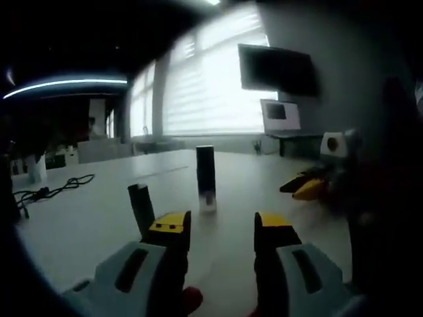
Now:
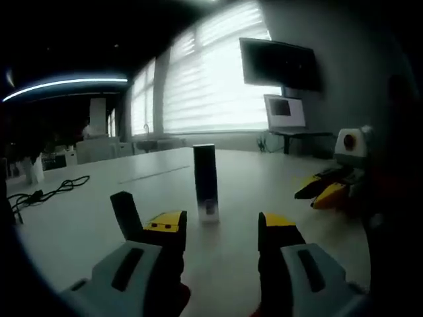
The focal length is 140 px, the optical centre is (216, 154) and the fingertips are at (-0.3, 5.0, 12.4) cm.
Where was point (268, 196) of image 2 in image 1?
[262, 194]
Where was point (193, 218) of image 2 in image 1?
[194, 212]
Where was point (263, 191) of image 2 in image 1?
[258, 190]
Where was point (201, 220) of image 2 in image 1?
[201, 211]
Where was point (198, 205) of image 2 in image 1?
[199, 199]
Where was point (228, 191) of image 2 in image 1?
[225, 189]
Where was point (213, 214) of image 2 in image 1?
[212, 205]
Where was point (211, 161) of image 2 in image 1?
[211, 161]
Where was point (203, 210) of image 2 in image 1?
[203, 201]
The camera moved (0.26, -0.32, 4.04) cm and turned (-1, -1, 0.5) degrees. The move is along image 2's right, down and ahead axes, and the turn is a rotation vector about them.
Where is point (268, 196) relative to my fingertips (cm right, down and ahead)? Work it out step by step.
Match in image 1: (262, 194)
Lens distortion: small
With the camera's turn undone = (262, 194) rotated by (1, 1, -0.5) degrees = (265, 191)
Disparity in y = 191 − 196 = -5 px, too small to triangulate
Depth by eye ≈ 28.1 cm
Right of the camera ≈ 11.3 cm
Down from the camera ≈ 9.1 cm
From the fingertips = (right, down, depth) − fingertips = (11.3, 9.1, 28.1) − (-0.3, 5.0, 12.4) = (11.6, 4.1, 15.7) cm
Between the fingers? no
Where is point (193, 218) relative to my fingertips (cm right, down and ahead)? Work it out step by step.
Match in image 1: (194, 212)
Lens distortion: too large to triangulate
Depth by eye ≈ 21.8 cm
Right of the camera ≈ -3.9 cm
Down from the camera ≈ 10.9 cm
From the fingertips = (right, down, depth) − fingertips = (-3.9, 10.9, 21.8) − (-0.3, 5.0, 12.4) = (-3.6, 5.9, 9.4) cm
Between the fingers? no
